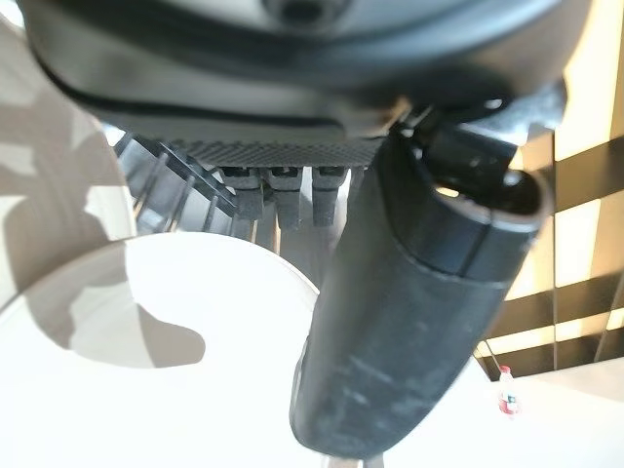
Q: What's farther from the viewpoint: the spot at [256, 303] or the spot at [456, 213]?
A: The spot at [256, 303].
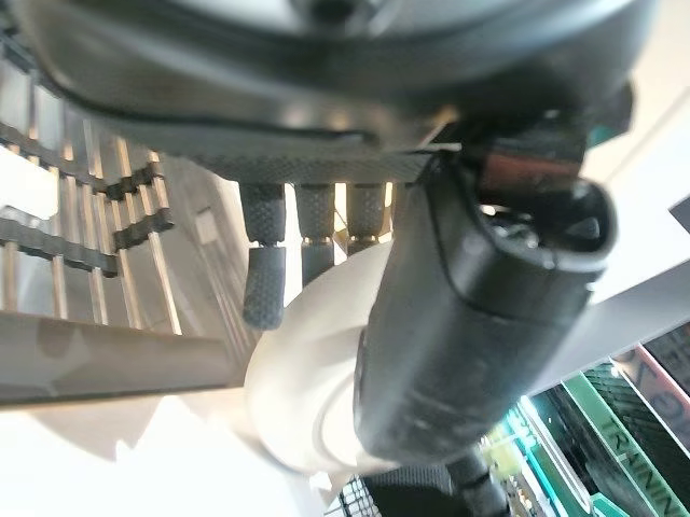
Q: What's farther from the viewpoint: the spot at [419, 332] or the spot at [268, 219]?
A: The spot at [268, 219].
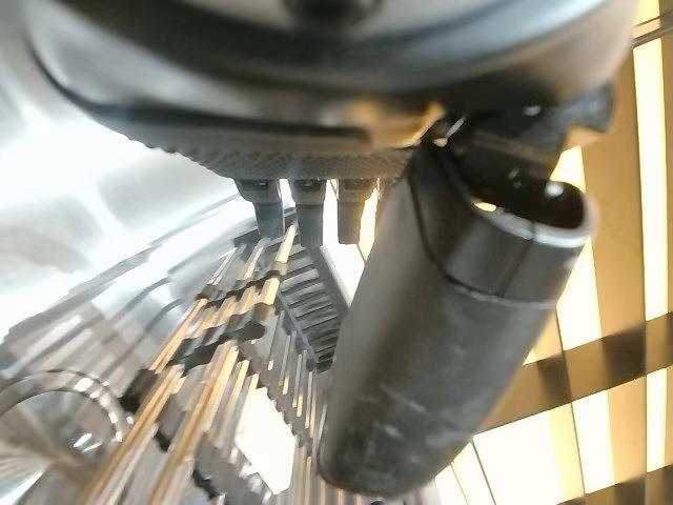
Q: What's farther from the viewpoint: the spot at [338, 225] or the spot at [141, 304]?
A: The spot at [141, 304].
